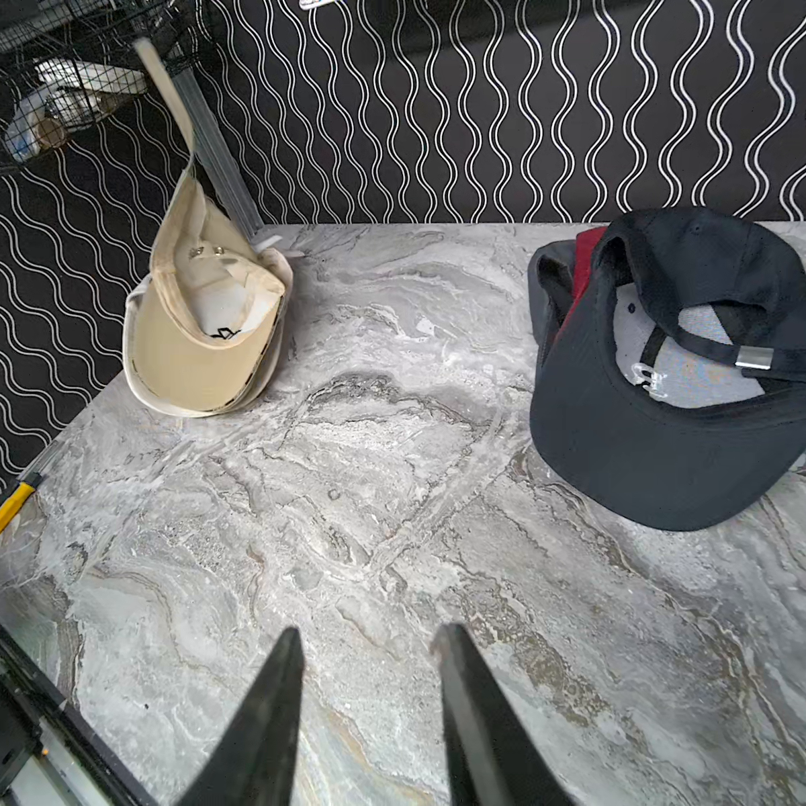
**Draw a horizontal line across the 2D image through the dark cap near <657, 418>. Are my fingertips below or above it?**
below

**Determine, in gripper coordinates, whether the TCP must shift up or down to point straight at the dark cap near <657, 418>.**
down

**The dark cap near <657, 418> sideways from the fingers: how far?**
8.4 in to the right

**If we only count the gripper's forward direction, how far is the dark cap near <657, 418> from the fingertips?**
9.4 in

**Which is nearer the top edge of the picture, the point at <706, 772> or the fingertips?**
the fingertips

